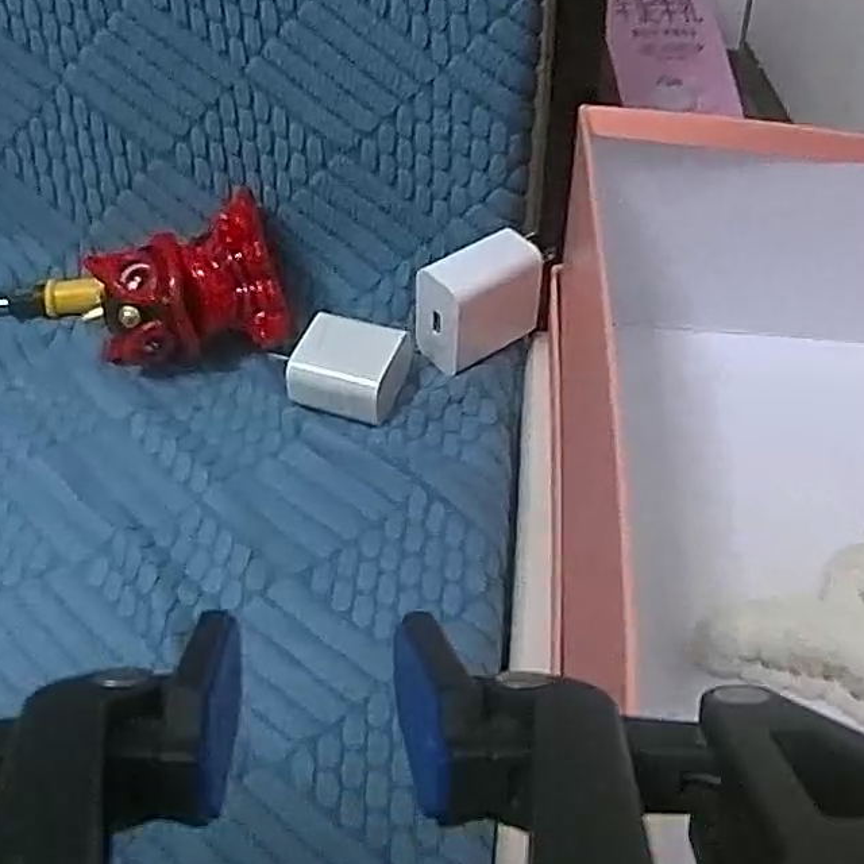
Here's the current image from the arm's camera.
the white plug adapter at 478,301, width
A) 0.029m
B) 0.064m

B

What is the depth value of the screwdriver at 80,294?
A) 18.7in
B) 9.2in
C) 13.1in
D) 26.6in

A

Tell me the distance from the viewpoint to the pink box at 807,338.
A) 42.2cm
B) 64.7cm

A

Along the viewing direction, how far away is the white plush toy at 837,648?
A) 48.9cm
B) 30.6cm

B

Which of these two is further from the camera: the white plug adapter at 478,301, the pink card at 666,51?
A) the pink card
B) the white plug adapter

A

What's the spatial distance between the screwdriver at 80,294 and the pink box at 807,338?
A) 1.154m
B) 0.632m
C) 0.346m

C

